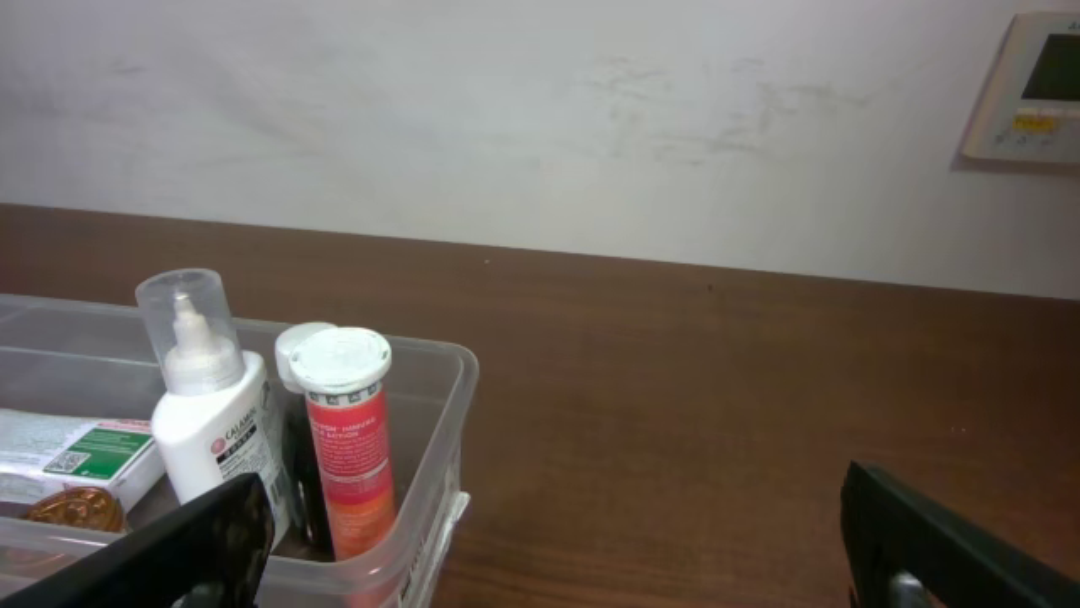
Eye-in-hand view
Question: Should a rope on the white cap @ 340,360 be pulled leftwards to centre it in the frame?
Answer: no

Question: If the camera pans right, does the white bottle @ 215,423 leave the frame earlier or later than whatever is at the centre right now?
Answer: earlier

